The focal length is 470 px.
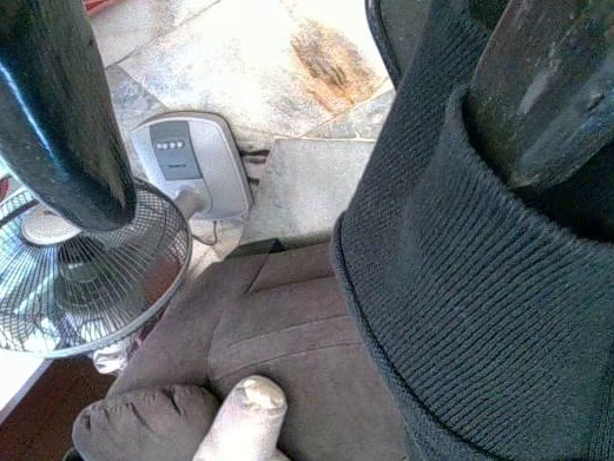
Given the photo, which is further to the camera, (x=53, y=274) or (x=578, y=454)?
(x=53, y=274)

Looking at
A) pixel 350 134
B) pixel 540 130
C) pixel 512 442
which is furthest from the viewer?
pixel 350 134

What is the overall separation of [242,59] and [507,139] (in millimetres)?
718

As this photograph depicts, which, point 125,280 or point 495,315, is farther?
point 125,280

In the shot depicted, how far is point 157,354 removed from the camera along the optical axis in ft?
2.272

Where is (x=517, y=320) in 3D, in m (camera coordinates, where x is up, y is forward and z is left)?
(-0.015, 0.078, -0.035)

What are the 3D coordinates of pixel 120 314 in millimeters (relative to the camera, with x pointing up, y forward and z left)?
(-105, 569, 233)

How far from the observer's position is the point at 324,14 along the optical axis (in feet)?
2.186

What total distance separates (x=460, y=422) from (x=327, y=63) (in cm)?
66.8

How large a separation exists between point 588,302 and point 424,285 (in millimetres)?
26

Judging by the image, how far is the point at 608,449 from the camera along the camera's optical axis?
0.098 metres

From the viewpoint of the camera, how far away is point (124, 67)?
0.785 meters

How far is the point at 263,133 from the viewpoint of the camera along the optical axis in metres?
0.783

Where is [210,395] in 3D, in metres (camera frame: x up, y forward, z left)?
(-0.220, 0.608, 0.129)

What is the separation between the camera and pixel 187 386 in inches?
23.94

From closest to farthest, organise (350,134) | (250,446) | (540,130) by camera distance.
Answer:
1. (540,130)
2. (250,446)
3. (350,134)

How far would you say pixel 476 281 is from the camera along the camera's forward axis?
0.077m

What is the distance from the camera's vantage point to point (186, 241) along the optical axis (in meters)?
0.631

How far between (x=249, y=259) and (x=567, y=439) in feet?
2.478

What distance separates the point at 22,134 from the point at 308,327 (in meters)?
0.530

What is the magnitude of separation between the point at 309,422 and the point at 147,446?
21.3 cm

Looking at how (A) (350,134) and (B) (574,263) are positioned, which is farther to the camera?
(A) (350,134)

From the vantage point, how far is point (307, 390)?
1.808 feet
